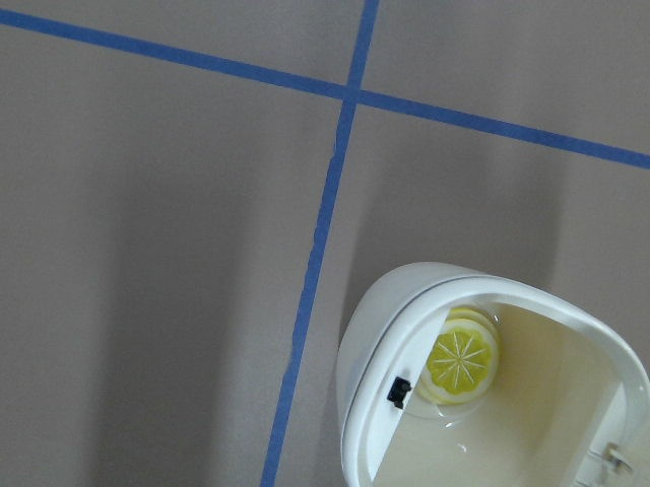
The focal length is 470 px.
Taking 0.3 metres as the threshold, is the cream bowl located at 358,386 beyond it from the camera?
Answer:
no
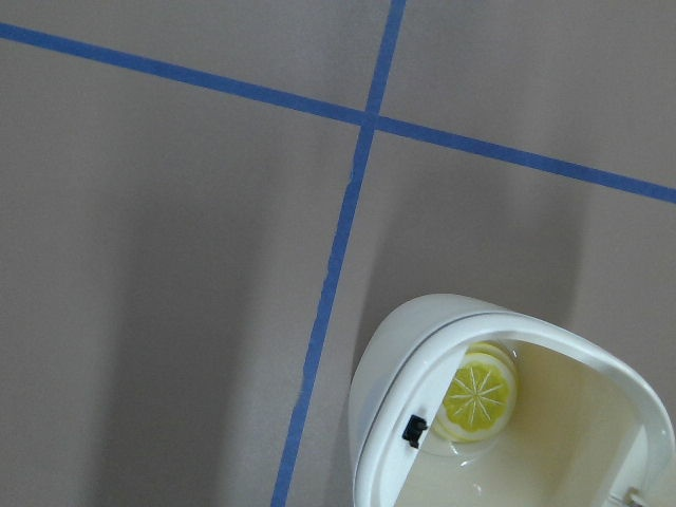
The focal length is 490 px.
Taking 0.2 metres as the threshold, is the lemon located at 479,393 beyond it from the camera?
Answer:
yes
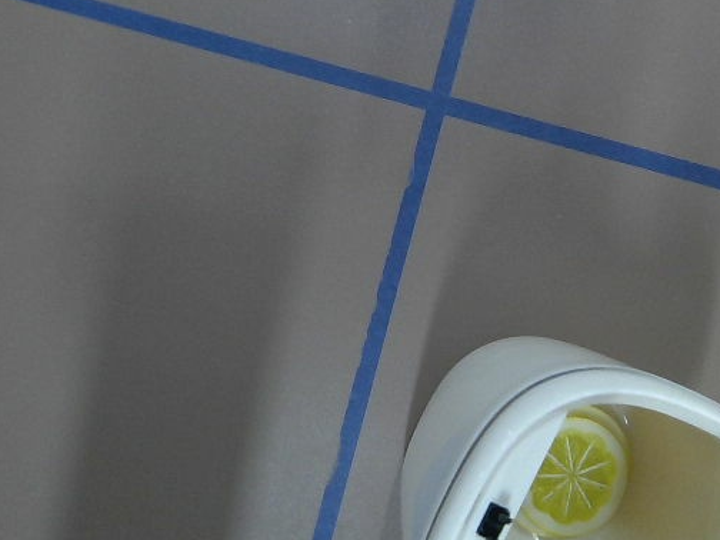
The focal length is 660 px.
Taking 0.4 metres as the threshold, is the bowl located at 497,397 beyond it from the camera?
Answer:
no
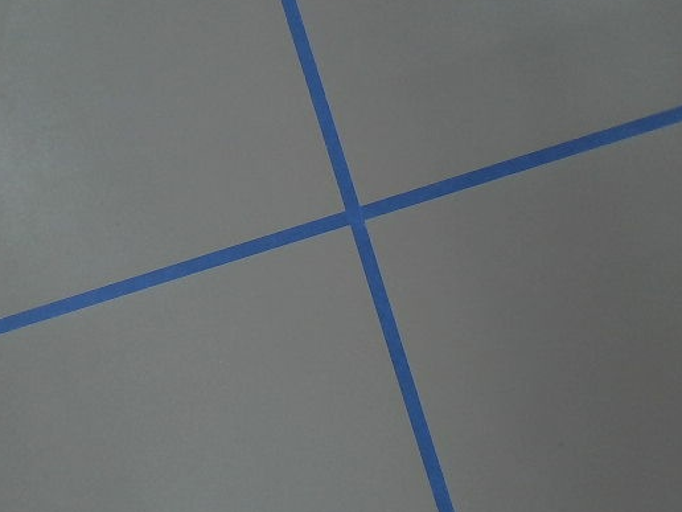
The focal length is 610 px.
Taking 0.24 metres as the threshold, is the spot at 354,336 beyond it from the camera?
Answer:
yes
